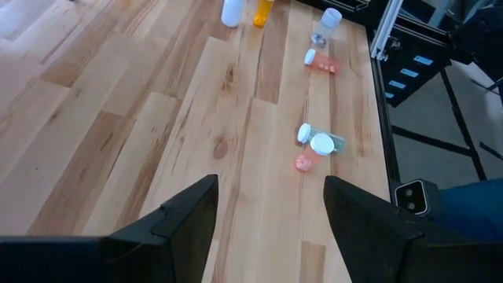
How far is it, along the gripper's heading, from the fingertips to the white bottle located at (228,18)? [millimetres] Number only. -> 385
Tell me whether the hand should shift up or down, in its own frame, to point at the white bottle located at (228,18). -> up
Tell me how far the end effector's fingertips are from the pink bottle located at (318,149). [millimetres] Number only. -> 197
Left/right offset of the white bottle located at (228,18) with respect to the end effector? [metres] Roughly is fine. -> left 0.05
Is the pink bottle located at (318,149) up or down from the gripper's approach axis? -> down
